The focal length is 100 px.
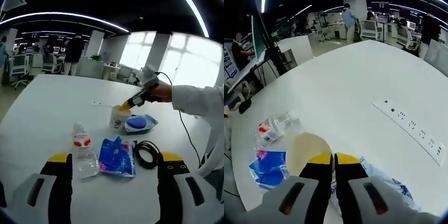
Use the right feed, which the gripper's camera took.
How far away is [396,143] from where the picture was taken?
0.187m

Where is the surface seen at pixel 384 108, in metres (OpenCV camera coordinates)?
(0.134, -0.010, 0.248)

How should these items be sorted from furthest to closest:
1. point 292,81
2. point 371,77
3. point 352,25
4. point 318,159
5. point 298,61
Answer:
point 352,25
point 298,61
point 292,81
point 371,77
point 318,159

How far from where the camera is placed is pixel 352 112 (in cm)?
25.7

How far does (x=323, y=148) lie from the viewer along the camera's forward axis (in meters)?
0.119

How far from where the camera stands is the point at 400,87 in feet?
0.934

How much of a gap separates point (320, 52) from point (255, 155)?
3.029 m

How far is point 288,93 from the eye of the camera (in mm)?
348

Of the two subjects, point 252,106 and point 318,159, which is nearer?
point 318,159

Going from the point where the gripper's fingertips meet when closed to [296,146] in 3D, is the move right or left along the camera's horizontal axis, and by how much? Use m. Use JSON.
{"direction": "left", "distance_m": 0.058}

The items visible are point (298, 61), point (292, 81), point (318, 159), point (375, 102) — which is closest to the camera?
point (318, 159)

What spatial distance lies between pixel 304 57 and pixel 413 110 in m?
1.972

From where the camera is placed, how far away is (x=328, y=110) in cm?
27.1

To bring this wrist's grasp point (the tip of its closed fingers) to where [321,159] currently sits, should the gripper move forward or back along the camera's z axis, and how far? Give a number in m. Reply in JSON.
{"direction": "back", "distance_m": 0.035}

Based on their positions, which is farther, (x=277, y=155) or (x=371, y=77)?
(x=371, y=77)

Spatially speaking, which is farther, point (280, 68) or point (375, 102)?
point (280, 68)

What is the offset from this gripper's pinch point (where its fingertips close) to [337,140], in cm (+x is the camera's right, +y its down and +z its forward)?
(-0.2, 1.4, 8.7)

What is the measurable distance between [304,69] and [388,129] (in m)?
0.454

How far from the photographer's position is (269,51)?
0.398 metres

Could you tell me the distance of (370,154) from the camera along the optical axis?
0.614ft

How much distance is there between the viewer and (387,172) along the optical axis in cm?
15.5

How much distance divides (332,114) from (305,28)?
5380mm

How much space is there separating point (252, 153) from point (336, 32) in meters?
4.916

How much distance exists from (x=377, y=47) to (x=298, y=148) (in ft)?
2.357

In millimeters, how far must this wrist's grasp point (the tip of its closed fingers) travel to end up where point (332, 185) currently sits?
89

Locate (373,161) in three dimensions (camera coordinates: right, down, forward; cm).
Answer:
(7.9, 10.3, 17.7)

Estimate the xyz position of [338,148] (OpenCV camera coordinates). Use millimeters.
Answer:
(6, 80, 206)
